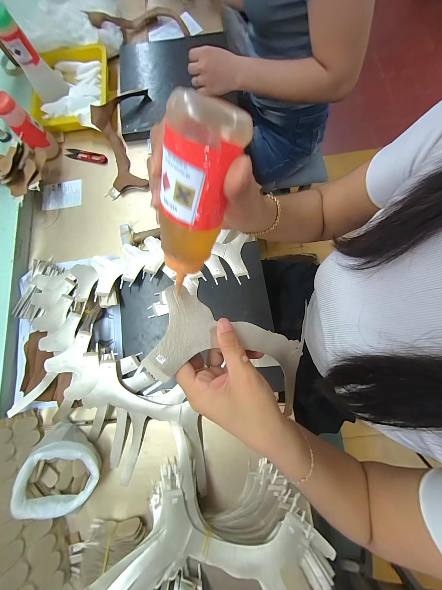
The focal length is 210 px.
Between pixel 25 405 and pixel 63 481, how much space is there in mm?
151

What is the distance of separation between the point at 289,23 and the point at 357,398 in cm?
66.8

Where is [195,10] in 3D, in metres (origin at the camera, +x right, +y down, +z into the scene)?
(-0.076, -0.838, 0.629)

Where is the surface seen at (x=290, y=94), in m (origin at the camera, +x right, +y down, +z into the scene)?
(0.145, -0.419, 0.445)

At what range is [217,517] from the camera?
0.36 m

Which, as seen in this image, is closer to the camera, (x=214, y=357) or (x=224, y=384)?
(x=224, y=384)

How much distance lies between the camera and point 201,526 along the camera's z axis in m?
0.32

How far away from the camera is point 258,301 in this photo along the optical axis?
0.43 meters

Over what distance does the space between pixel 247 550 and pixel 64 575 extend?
0.996 ft

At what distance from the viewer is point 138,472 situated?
1.289 ft

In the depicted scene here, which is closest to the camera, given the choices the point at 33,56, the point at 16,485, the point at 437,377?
the point at 437,377

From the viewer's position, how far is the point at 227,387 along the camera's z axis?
18.1 cm

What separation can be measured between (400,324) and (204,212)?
200mm

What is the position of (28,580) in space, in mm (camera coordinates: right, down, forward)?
(-286, 422, 315)

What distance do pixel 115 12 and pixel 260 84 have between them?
527 millimetres

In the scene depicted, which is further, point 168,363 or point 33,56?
point 33,56

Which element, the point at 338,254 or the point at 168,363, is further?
the point at 338,254

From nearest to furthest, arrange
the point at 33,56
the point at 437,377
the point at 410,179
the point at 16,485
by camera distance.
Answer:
the point at 437,377, the point at 410,179, the point at 16,485, the point at 33,56

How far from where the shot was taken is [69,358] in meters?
0.39

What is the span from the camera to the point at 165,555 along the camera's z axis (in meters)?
0.30

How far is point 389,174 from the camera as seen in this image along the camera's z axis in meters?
0.22

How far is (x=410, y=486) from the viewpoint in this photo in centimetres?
23.1

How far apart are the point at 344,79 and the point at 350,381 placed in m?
0.54
